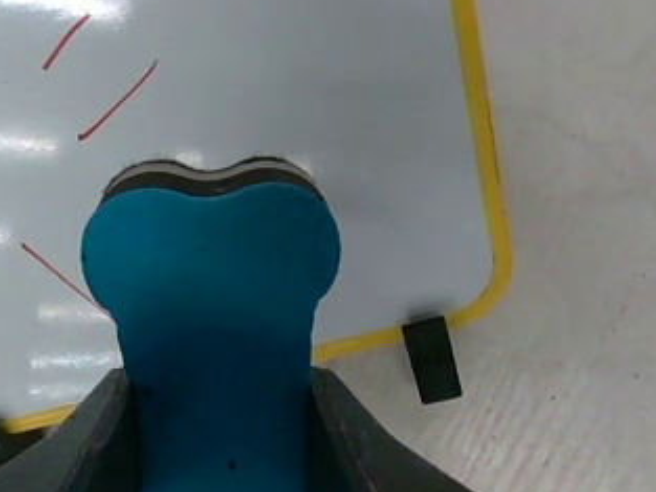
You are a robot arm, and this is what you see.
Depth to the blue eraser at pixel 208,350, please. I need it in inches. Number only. 5.2
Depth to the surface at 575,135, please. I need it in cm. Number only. 29.1
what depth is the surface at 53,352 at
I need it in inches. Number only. 10.0
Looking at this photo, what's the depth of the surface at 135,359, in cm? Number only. 13.1
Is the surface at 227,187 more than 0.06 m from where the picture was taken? Yes.
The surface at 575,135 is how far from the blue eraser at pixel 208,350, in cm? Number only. 19.6
